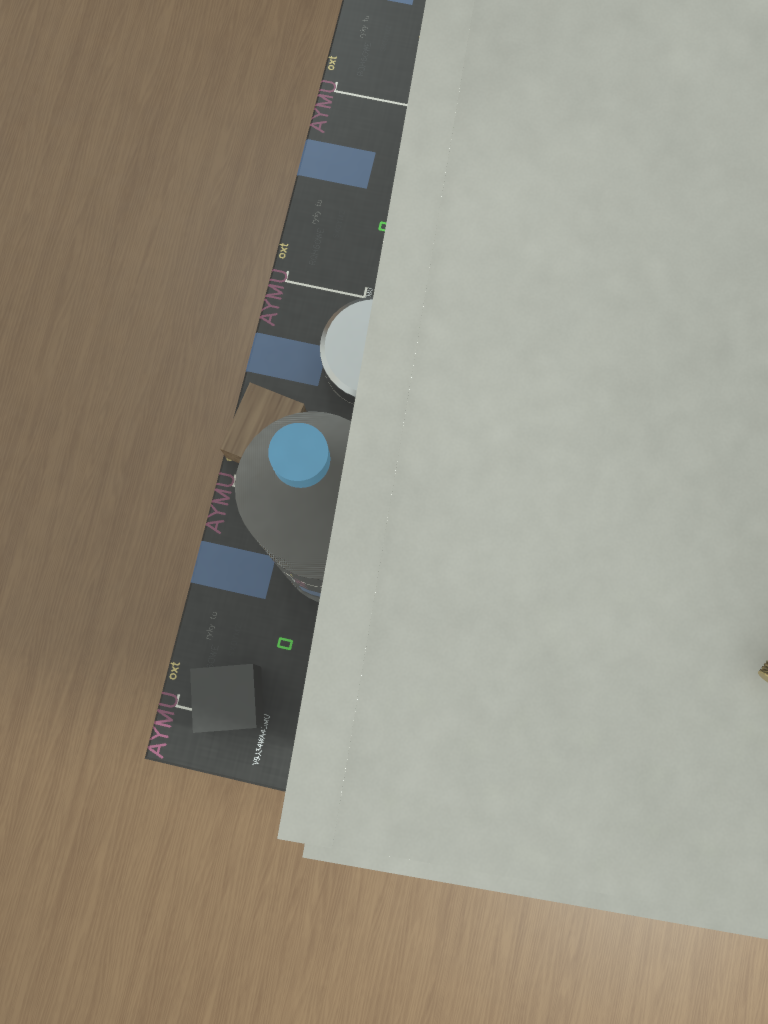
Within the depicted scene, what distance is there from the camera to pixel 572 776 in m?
0.28

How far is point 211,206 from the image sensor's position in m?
1.66

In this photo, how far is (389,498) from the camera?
0.29 metres

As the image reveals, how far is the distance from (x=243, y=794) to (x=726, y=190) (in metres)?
1.32

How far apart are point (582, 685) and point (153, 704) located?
131.6 centimetres

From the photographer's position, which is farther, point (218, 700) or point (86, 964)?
point (86, 964)

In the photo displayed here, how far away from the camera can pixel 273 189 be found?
65.63 inches

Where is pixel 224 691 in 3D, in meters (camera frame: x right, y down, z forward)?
(-0.116, 0.130, 0.772)

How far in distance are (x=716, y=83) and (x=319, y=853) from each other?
245 millimetres

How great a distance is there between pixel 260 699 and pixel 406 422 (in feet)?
1.78

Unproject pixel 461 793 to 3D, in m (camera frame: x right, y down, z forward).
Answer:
(0.020, 0.073, 0.275)

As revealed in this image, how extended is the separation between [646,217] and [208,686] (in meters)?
0.55

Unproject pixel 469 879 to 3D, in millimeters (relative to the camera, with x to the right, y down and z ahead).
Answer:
(22, 93, 271)

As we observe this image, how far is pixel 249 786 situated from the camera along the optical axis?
4.904ft

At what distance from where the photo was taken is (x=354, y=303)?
839 millimetres

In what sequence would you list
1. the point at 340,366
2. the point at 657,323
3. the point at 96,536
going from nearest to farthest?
1. the point at 657,323
2. the point at 340,366
3. the point at 96,536

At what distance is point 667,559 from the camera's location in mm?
285

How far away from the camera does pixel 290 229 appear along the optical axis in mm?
889

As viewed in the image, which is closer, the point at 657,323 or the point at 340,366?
the point at 657,323

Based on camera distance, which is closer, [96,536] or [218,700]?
[218,700]

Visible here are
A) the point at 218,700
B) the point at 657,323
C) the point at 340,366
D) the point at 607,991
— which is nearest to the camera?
the point at 657,323

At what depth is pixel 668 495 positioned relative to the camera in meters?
0.29

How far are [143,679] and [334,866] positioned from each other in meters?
0.38
